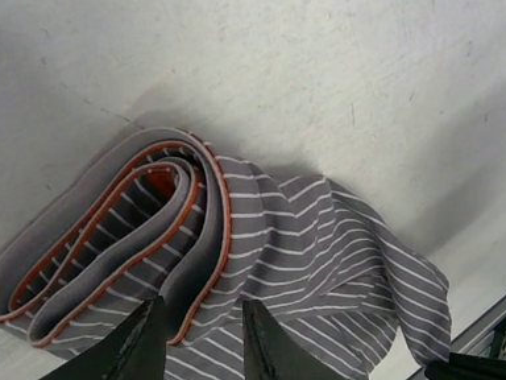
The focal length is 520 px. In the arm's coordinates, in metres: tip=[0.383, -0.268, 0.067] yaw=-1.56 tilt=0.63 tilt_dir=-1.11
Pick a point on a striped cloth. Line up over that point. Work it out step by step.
Striped cloth: at (166, 217)
Where the gripper would land: (187, 286)
Gap right in the picture ≈ -0.002 m
Gap up in the picture ≈ 0.021 m
Picture right, in the arm's axes = (cos(yaw), sin(yaw)) = (cos(-1.56), sin(-1.56)) = (0.011, -1.000)
Picture up, in the arm's axes = (-sin(yaw), cos(yaw)) = (1.000, 0.011)
Move = gap right · picture right + gap up · picture up = -0.002 · (0.011, -1.000) + 0.021 · (1.000, 0.011) = (0.021, 0.002) m
New position = tip + move = (0.383, -0.268) + (0.021, 0.002) = (0.404, -0.266) m
Length of the move = √(0.021² + 0.002²) = 0.021 m
Lined up before the move (within 0.02 m)? 0.021 ≥ 0.02, so no
